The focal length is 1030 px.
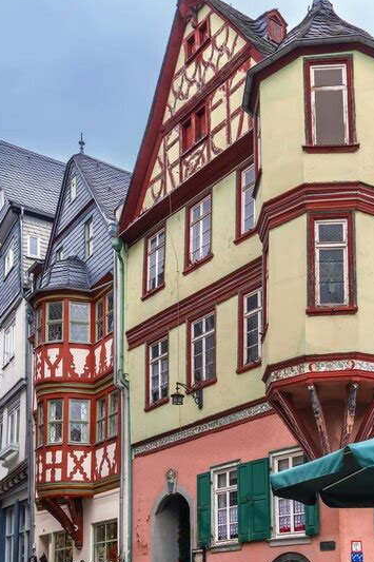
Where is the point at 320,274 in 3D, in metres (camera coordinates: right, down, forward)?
(2.43, -0.11, 18.70)

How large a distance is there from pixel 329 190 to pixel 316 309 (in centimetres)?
228

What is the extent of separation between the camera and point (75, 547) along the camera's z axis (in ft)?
96.5

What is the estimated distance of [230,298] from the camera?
22661 mm

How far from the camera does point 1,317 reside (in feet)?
128

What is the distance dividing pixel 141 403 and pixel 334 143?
9.66 meters

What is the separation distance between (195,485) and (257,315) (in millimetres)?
4281

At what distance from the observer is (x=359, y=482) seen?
9.62m

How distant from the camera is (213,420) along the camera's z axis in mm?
22541

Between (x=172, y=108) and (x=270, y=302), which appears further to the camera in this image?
(x=172, y=108)

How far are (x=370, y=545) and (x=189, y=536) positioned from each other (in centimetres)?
755

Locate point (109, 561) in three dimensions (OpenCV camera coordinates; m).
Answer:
(-2.02, 7.26, 26.62)

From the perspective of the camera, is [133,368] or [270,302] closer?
[270,302]

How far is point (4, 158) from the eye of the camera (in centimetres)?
4429

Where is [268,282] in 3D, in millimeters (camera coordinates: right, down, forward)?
(1550, 20, 19692)

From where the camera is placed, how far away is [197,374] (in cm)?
2364

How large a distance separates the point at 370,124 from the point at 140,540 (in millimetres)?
11783

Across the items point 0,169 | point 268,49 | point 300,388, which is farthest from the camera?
point 0,169

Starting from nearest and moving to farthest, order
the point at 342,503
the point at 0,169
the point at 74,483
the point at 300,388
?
the point at 342,503
the point at 300,388
the point at 74,483
the point at 0,169

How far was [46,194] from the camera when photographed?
4193 cm

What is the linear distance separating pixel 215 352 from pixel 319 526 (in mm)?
5578

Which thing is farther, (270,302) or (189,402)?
(189,402)

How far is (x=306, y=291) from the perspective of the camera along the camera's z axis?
1859 centimetres
